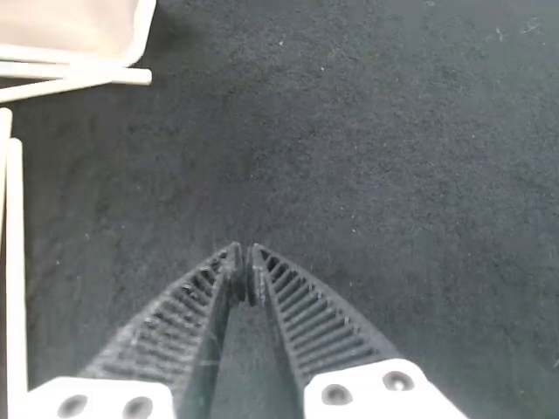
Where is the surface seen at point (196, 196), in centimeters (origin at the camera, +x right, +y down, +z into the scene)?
(-3.6, -0.3, 18.4)

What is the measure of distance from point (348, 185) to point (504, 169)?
0.09 m

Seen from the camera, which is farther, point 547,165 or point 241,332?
point 547,165

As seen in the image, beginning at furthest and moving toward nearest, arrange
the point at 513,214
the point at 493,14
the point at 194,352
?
the point at 493,14 → the point at 513,214 → the point at 194,352

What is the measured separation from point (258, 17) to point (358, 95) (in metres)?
0.08

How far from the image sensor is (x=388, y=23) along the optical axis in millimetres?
247

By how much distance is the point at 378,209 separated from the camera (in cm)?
19.1

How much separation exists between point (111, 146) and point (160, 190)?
0.112 ft

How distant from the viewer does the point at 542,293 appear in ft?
0.59

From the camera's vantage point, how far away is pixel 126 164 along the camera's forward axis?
7.39 inches

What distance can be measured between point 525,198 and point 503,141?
3.4 cm

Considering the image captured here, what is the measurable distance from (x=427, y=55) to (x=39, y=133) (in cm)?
21.6

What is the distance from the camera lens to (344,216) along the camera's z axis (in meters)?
0.19

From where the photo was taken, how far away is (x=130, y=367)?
0.09 metres

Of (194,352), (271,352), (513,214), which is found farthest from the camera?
(513,214)

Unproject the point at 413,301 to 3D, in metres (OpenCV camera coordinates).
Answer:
(0.061, 0.043, 0.174)

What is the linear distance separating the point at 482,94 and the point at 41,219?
0.24 m

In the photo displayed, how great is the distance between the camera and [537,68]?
0.24m

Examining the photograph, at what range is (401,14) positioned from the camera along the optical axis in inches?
9.92

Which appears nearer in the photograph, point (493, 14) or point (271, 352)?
point (271, 352)

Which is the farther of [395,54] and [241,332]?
[395,54]

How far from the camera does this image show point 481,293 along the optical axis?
0.18 m

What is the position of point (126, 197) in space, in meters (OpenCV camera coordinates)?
(-0.067, -0.003, 0.180)
